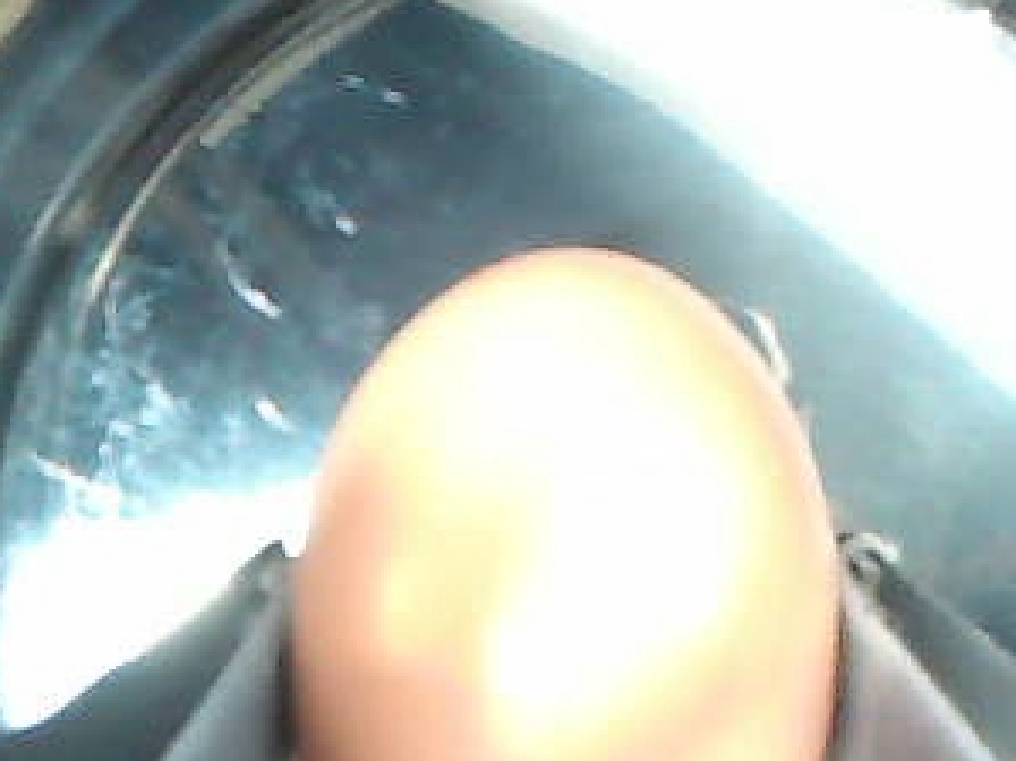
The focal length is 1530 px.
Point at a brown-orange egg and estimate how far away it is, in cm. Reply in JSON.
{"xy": [562, 609], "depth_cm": 10.1}
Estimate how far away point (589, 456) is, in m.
0.107
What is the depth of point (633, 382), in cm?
11.1
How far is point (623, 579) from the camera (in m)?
0.103
